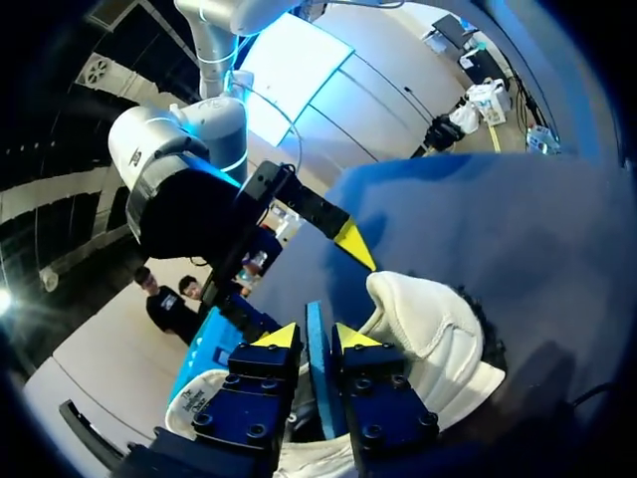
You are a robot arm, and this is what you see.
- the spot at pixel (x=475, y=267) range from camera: 165 millimetres
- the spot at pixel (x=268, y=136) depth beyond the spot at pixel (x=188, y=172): 1517 millimetres
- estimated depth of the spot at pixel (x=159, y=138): 139 millimetres
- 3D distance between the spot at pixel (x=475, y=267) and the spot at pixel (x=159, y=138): 330 millimetres
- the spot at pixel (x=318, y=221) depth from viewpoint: 143 millimetres
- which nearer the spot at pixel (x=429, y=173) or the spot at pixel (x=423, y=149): the spot at pixel (x=429, y=173)
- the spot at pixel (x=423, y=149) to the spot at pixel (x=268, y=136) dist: 1629 millimetres
